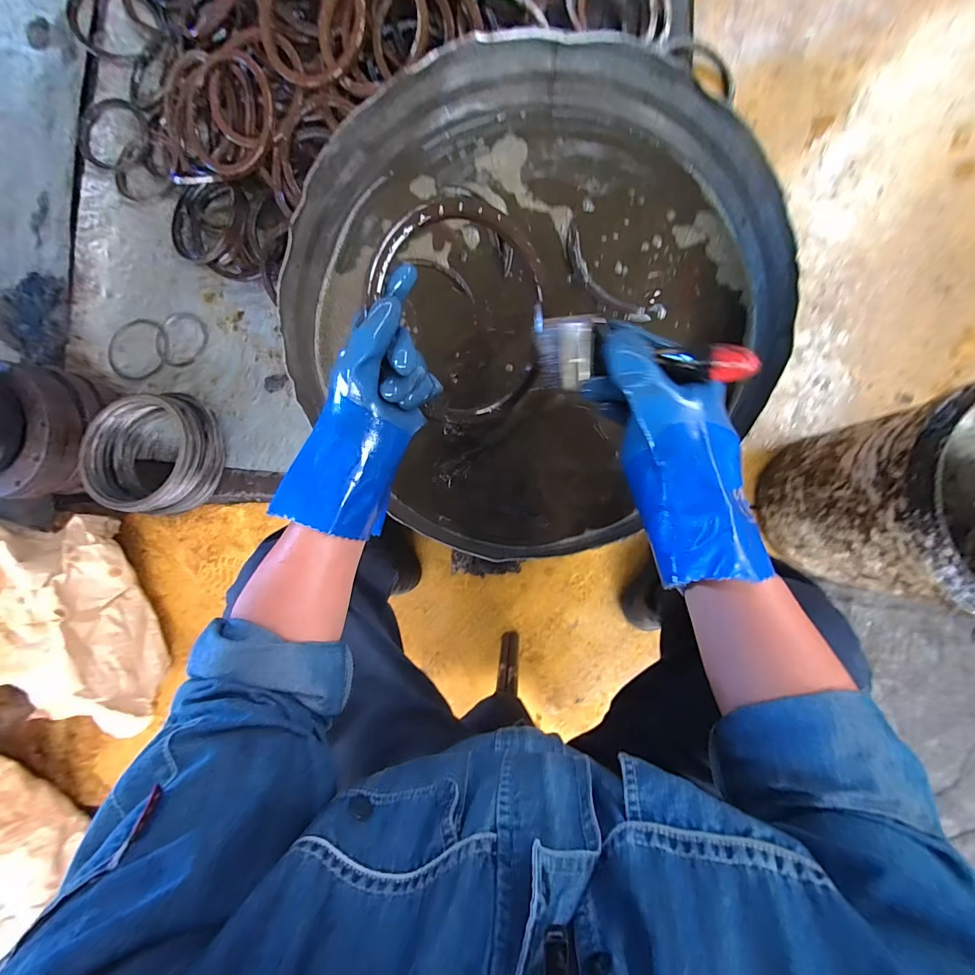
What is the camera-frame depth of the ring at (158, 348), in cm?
84.2
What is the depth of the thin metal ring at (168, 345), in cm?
84.8
